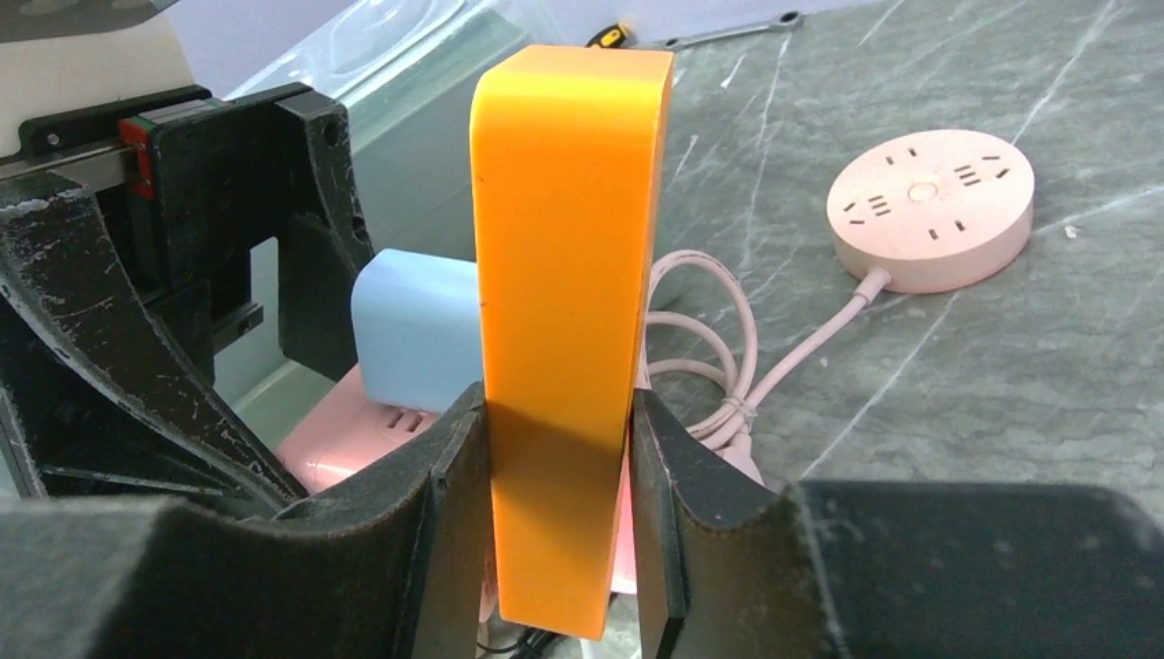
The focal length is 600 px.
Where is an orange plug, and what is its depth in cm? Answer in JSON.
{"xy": [570, 316], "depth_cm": 11.1}
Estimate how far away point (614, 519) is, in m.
0.14
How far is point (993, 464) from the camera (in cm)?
25.7
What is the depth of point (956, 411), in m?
0.28
